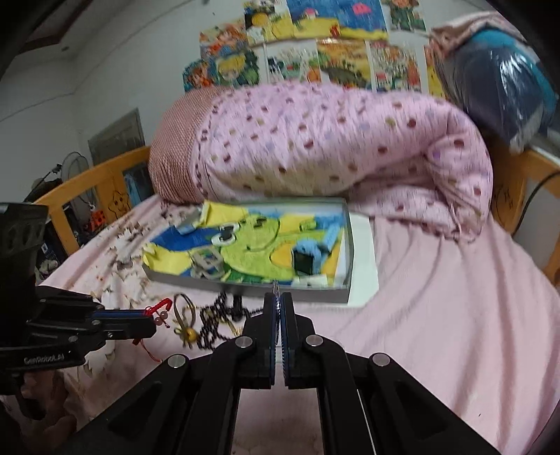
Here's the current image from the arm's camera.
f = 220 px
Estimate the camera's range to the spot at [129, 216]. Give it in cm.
54 cm
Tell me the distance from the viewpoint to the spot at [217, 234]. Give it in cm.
45 cm
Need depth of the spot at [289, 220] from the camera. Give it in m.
0.45 m
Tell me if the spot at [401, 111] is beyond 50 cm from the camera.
no
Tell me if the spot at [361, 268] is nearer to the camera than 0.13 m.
no
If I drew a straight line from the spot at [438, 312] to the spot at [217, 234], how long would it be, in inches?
17 in
